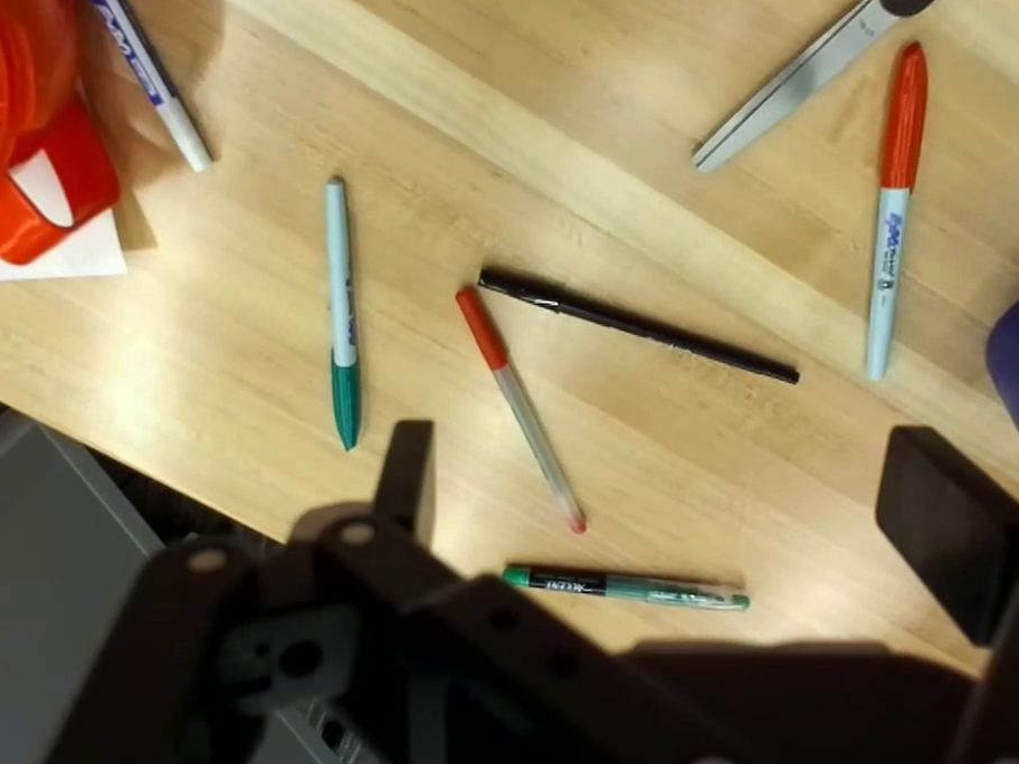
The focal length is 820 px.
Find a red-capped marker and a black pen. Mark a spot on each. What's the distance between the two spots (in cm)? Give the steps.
Red-capped marker: at (910, 89), depth ~ 30.1 cm
Black pen: at (503, 282), depth ~ 36.1 cm
Difference across the image ~ 16.4 cm
Depth difference = 36.1 - 30.1 = 6.0 cm
Total distance = sqrt(difference across the image**2 + depth difference**2) = sqrt(16.4**2 + 6.0**2) = 17.5 cm
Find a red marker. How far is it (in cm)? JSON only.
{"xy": [483, 330], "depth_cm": 37.3}
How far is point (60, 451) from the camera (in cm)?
135.0
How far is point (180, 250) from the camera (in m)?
0.38
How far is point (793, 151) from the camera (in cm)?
32.6
